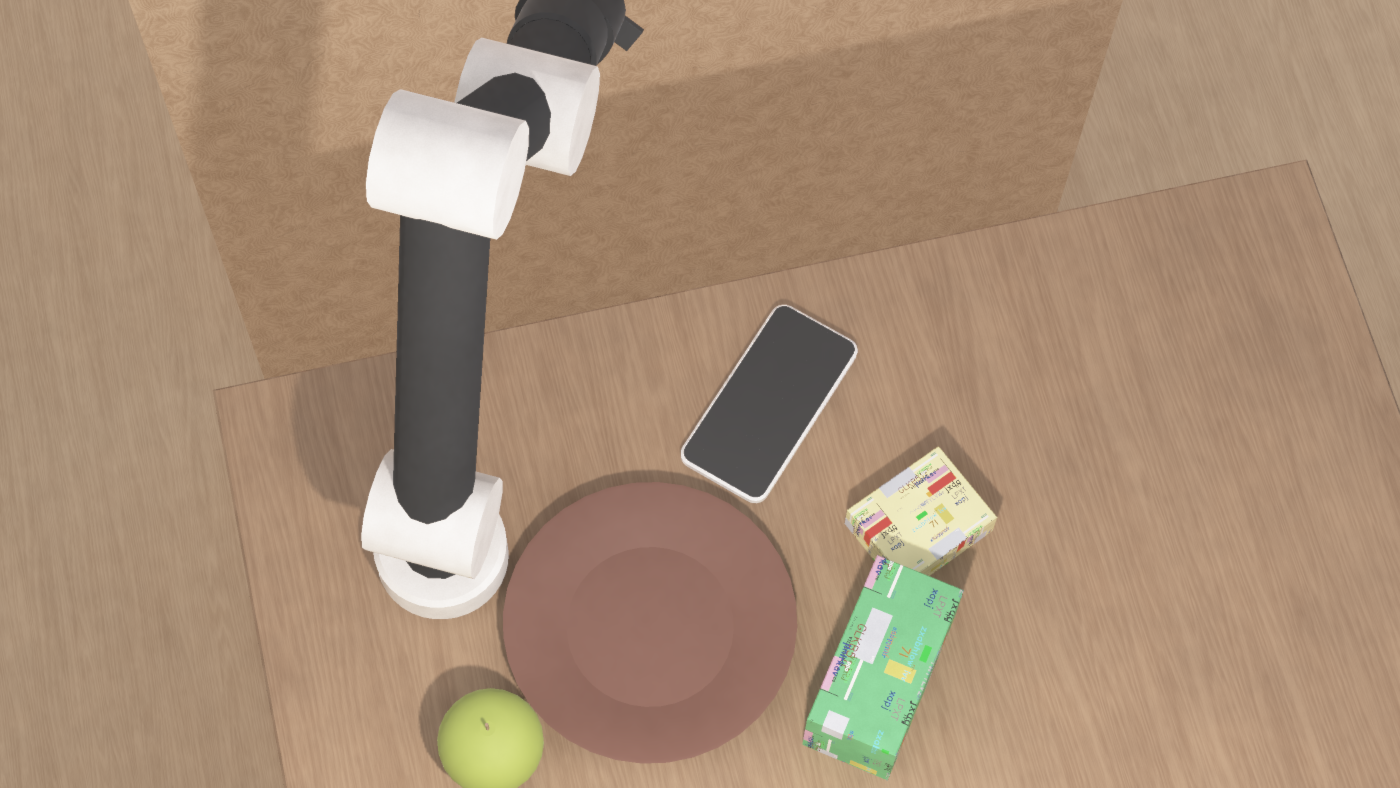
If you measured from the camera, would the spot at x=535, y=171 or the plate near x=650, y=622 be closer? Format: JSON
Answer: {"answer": "plate near x=650, y=622"}
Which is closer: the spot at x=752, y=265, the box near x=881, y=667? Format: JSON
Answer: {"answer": "box near x=881, y=667"}
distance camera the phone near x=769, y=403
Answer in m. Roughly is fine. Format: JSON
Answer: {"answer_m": 1.9}
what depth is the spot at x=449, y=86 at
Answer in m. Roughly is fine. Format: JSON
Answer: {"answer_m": 2.3}
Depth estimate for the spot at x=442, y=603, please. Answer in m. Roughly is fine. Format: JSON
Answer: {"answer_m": 1.8}
